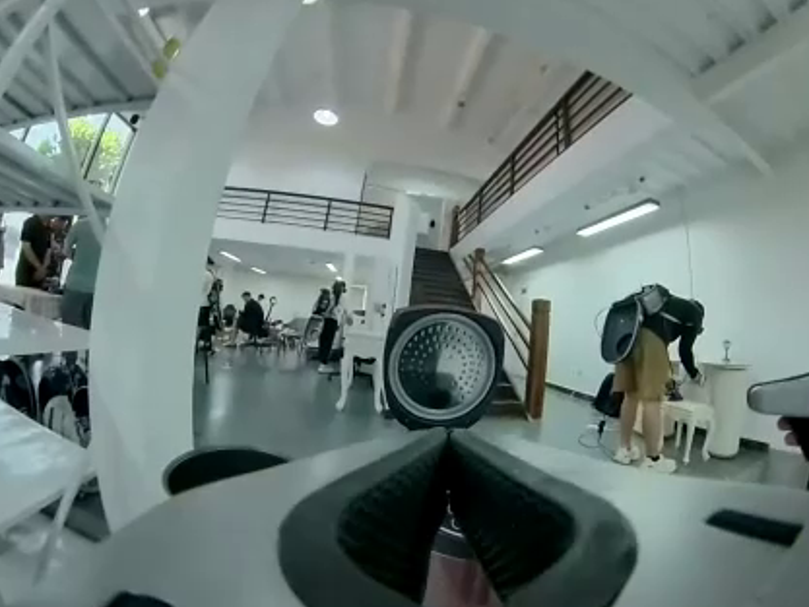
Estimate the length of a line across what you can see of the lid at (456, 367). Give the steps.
Real size ≈ 25.8 cm
Edges: (383, 367), (501, 367)
Size in the image = 501 - 383 = 118 px
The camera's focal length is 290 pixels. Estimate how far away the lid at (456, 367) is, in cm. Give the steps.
Distance from the camera = focal length × real size / size in the image = 290 × 25.8 / 118 = 63.4 cm
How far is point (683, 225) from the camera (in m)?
2.56
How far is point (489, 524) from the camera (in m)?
0.08
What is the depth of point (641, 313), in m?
1.66
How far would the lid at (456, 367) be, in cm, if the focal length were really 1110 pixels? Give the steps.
Distance from the camera = focal length × real size / size in the image = 1110 × 25.8 / 118 = 242.7 cm
